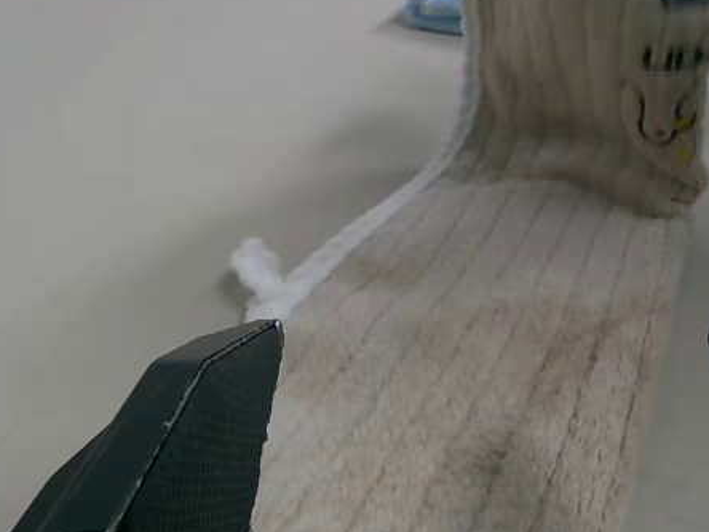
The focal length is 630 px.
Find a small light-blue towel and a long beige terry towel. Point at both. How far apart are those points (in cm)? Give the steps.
Small light-blue towel: pixel (431, 10), depth ≈ 45.5 cm
Long beige terry towel: pixel (475, 339), depth ≈ 17.8 cm
Offset across the image ≈ 21.6 cm
Depth offset = 45.5 - 17.8 = 27.7 cm
Total distance = √(offset across the image² + depth offset²) = √(21.6² + 27.7²) = 35.1 cm
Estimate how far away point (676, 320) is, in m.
0.200
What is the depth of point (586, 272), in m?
0.214
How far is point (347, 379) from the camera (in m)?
0.162
